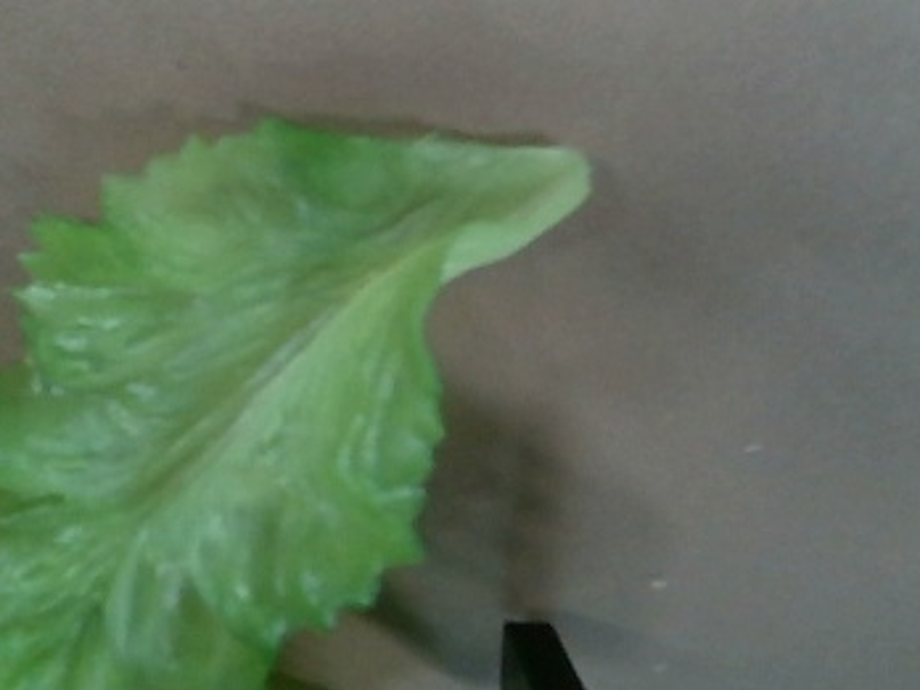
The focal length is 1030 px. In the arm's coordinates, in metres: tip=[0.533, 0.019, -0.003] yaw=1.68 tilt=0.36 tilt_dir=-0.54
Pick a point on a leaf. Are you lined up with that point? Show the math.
Leaf: pixel (162, 495)
Going straight down, the gripper lands at: (246, 654)
Gap right in the image ~ -0.007 m
Gap up in the image ~ 0.038 m
Image right, in the arm's axes = (cos(yaw), sin(yaw)) = (cos(1.68), sin(1.68)) = (-0.109, 0.994)
Image up, in the arm's axes = (-sin(yaw), cos(yaw)) = (-0.994, -0.109)
Move = gap right * image right + gap up * image up = -0.007 * (-0.109, 0.994) + 0.038 * (-0.994, -0.109) = (-0.037, -0.011) m
New position = tip + move = (0.533, 0.019) + (-0.037, -0.011) = (0.496, 0.008) m
Length of the move = sqrt((-0.037)**2 + (-0.011)**2) = 0.039 m
Lined up (within 0.02 m)? 0.039 >= 0.02, so no
